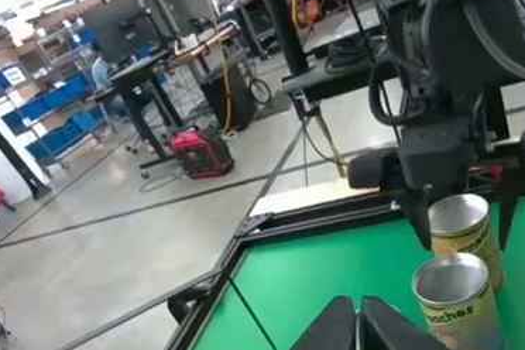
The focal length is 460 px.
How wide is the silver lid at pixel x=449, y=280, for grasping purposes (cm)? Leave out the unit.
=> 4.2
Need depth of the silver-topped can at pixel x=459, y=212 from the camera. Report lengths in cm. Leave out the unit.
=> 47.7
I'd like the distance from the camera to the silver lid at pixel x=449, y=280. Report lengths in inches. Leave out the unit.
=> 16.4
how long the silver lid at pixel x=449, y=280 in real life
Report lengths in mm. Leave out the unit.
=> 68
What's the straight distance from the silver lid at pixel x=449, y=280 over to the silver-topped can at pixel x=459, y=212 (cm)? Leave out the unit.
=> 9.3
